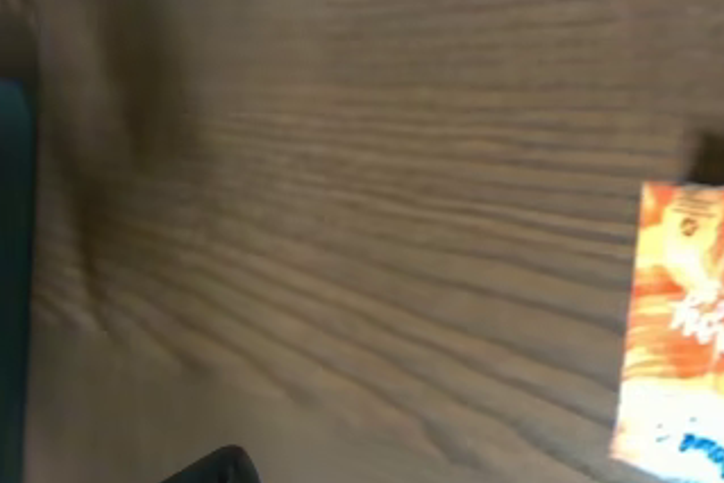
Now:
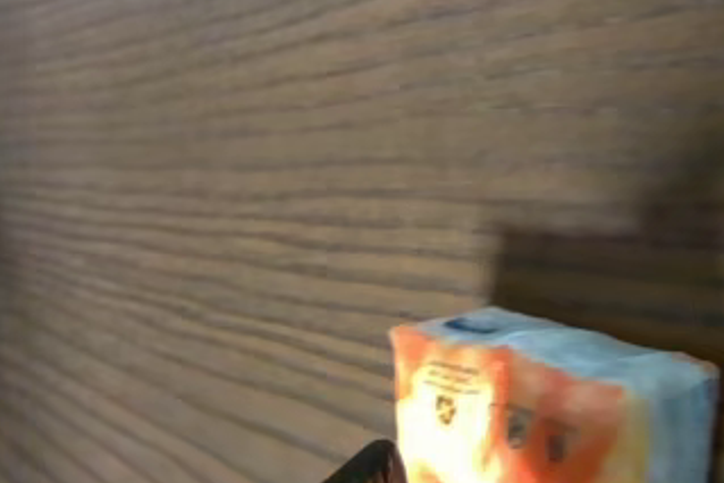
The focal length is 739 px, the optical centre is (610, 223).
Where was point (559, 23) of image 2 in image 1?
out of view
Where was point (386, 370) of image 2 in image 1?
[588, 236]
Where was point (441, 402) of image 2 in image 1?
[686, 222]
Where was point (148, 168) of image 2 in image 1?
[377, 86]
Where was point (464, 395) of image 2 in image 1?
[704, 217]
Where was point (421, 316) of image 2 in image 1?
[625, 195]
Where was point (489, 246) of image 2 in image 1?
[690, 145]
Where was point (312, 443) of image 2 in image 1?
[507, 293]
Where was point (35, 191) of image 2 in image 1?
[246, 101]
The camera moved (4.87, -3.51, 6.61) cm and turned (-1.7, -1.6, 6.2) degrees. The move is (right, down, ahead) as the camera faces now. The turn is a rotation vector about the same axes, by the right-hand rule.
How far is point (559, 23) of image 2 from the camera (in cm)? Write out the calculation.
Same point in image 1: out of view, so can't triangulate
Depth by eye: about 12.7 cm
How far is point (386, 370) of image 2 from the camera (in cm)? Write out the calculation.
Same point in image 1: (588, 236)
Lens distortion: small
Corrected for the turn = (588, 236) rotated by (1.7, 1.6, -6.2) degrees = (609, 215)
Parallax in x = 609 - 386 = 223 px
Pixels from centre = 609 - 610 = -1 px
Depth = (focal length * move right - pixels from centre * move ahead) / parallax = (739 * 4.87 - (-1) * 6.61) / 223 = (3598.93 - (-6.61)) / 223 = 3605.54 / 223 = 16.2 cm
